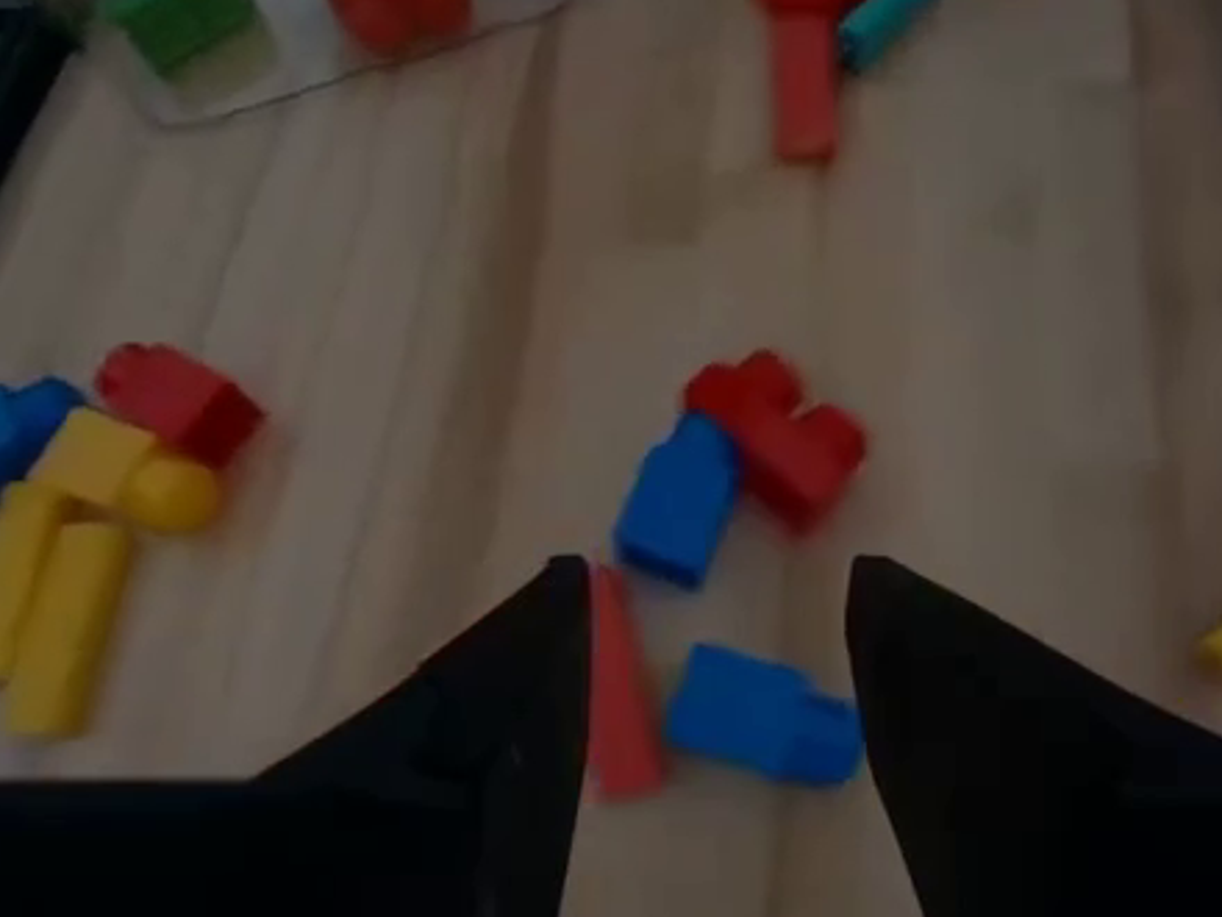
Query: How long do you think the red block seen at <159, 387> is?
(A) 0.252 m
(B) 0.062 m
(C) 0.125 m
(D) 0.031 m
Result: (B) 0.062 m
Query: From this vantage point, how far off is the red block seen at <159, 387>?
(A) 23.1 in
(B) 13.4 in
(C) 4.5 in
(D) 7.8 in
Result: (B) 13.4 in
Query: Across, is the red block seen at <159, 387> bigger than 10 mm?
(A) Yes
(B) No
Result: (A) Yes
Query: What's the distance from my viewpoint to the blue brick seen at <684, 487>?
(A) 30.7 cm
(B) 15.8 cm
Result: (A) 30.7 cm
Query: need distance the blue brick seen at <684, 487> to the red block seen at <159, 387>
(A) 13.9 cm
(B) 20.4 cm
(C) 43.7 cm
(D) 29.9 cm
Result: (B) 20.4 cm
